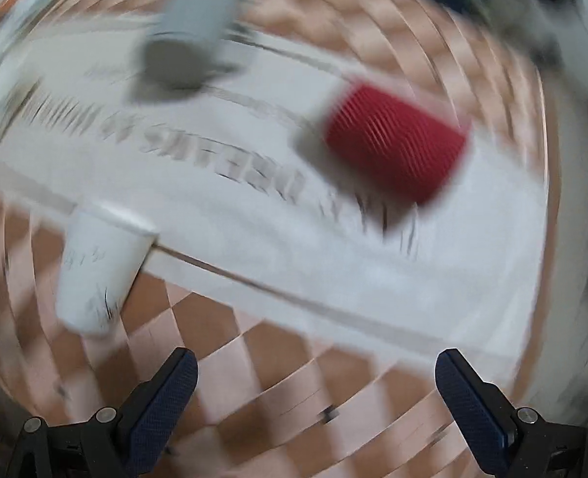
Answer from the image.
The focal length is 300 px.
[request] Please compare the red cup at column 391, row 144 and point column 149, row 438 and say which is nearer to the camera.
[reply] It looks like point column 149, row 438 is nearer.
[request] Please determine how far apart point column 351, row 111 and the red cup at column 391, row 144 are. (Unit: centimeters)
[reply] That's roughly 3.6 cm.
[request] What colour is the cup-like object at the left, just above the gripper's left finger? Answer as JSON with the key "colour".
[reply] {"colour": "white"}
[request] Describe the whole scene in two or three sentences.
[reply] A gripper with two dark fingers looks down at a pale sheet with lettering on it, lying on a brown and cream checked surface. A red object, a white cup-like object and a grey one at the top edge are spread around. The picture is rather blurry.
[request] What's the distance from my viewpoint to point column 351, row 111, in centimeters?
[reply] Around 19.5 cm.
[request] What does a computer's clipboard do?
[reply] It temporarily holds something you have copied or cut so that you can paste it elsewhere.
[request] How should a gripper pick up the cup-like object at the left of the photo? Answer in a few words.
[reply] Grip its sides gently, without squeezing hard.
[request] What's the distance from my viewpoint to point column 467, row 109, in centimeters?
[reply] Roughly 26.8 cm.
